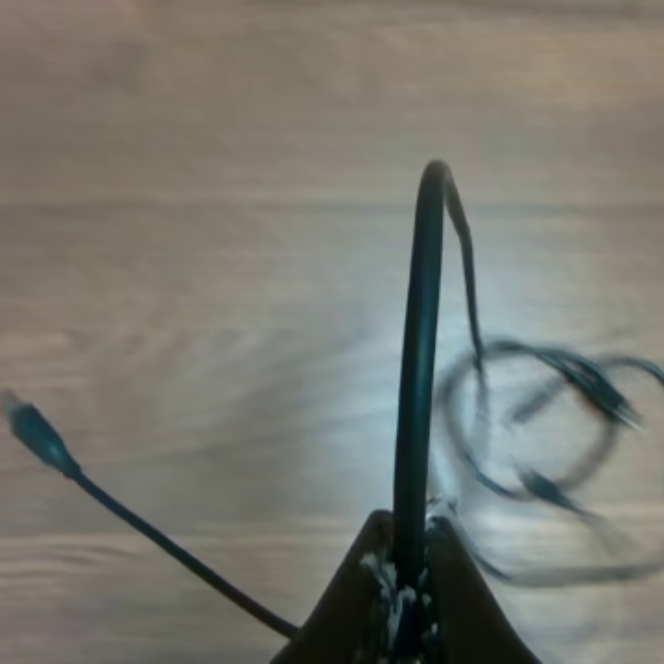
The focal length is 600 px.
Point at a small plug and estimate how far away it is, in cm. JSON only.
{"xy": [34, 430], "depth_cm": 36.2}
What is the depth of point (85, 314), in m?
0.379
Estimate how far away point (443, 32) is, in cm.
45.1
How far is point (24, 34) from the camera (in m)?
0.410
